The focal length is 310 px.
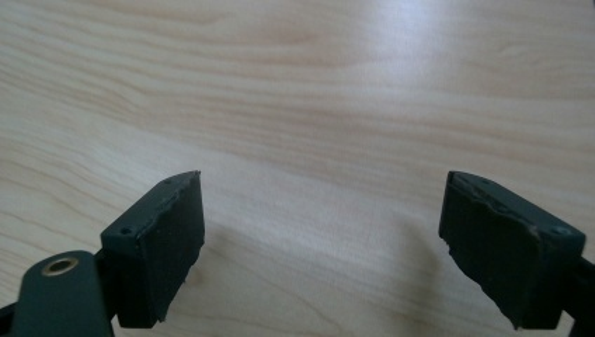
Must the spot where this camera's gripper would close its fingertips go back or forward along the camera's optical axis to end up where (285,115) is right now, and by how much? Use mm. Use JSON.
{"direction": "forward", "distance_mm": 23}

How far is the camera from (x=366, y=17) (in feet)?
0.557

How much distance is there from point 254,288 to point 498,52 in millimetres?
167

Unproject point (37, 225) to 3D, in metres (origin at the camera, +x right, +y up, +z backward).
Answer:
(-0.094, -0.020, -0.110)

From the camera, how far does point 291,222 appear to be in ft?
0.370

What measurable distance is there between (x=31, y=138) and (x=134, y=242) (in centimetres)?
10.5

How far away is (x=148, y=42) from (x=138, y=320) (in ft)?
0.458

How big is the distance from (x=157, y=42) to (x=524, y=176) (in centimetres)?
18.1

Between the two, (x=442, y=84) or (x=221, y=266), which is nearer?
(x=221, y=266)

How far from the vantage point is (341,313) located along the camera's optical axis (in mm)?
99

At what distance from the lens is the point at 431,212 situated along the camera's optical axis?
11.6cm

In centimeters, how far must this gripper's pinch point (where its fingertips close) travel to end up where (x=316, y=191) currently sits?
0.7

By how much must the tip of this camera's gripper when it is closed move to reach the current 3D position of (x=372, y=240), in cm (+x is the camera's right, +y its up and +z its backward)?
(1.9, -1.8, 0.2)

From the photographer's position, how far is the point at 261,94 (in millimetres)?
141

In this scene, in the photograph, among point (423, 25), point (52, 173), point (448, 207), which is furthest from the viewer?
point (423, 25)

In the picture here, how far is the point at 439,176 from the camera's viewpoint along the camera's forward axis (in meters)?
0.123

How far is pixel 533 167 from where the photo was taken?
0.126 meters

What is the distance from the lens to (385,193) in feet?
0.390

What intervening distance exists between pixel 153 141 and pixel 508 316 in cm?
13.1

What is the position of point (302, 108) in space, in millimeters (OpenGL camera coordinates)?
(3, 27, -138)

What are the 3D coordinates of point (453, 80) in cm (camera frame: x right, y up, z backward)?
(7.7, 4.3, -14.8)

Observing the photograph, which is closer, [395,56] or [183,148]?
[183,148]

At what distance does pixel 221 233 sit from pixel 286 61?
0.091 m

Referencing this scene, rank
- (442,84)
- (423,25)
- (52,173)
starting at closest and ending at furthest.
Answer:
(52,173), (442,84), (423,25)

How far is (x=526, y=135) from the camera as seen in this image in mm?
133

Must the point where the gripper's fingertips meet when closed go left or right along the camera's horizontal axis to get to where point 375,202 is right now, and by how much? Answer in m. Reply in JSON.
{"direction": "right", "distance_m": 0.021}

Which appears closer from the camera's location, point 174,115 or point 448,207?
point 448,207
